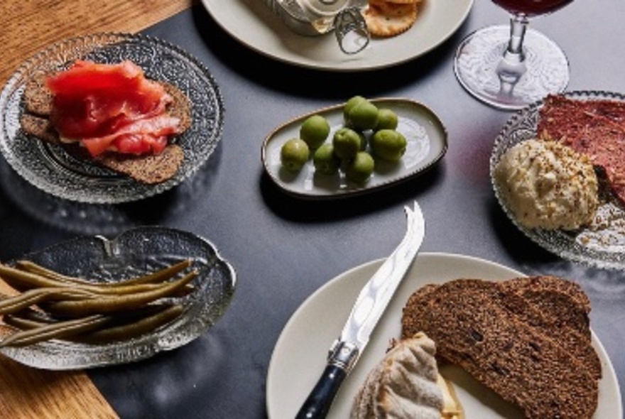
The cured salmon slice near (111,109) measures six centimetres across.
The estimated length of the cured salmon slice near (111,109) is nine centimetres.
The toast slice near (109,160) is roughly six centimetres across.
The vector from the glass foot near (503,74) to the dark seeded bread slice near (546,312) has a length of twenty-three centimetres.
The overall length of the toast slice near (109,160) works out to ten centimetres.
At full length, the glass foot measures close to eight centimetres.
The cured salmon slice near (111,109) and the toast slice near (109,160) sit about three centimetres from each other.
